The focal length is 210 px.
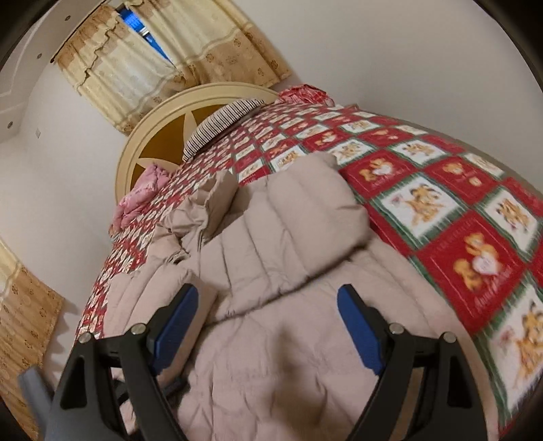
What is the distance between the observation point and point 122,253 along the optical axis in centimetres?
80.5

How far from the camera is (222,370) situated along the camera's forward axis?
0.460ft

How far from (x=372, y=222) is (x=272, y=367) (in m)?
0.165

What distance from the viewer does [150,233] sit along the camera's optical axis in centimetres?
66.0

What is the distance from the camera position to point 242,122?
3.642 feet

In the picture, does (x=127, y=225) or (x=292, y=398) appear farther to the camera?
(x=127, y=225)

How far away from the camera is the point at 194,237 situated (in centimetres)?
37.4

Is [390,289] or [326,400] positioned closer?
[326,400]

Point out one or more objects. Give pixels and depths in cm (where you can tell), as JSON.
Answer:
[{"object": "bed", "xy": [451, 210]}, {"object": "round headboard", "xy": [170, 136], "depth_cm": 136.2}]

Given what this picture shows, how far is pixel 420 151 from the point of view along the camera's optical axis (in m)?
0.215

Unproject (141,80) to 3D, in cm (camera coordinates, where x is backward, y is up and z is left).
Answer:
(-106.6, 116.0, 95.0)

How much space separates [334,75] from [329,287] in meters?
1.724

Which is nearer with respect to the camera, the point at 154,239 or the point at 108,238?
the point at 154,239

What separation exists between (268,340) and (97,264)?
2.305 metres

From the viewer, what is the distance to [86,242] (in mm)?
1600

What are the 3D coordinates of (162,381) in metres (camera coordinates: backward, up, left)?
(-0.123, -0.124, 0.084)

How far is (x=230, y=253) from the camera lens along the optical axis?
10.44 inches

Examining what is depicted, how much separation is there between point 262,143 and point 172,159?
1.183 metres
